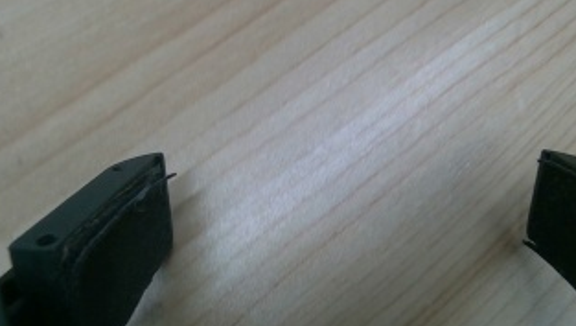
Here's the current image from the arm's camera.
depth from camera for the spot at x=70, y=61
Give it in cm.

11.8 centimetres

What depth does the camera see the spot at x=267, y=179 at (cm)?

10.7 centimetres

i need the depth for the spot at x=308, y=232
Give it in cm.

10.3 centimetres

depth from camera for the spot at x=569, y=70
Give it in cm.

11.2 centimetres

